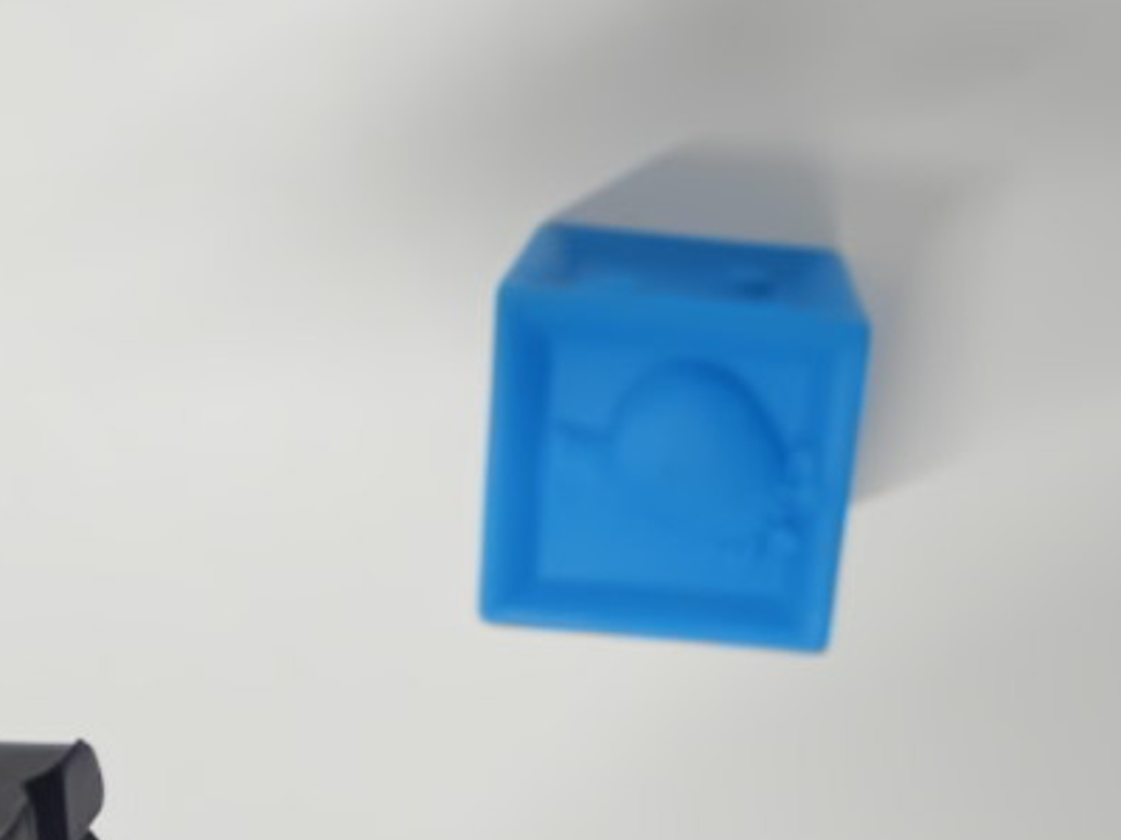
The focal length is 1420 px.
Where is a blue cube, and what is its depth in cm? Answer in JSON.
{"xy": [681, 377], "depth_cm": 20.5}
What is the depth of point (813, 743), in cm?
28.0
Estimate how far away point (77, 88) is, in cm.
24.4
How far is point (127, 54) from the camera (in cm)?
24.3
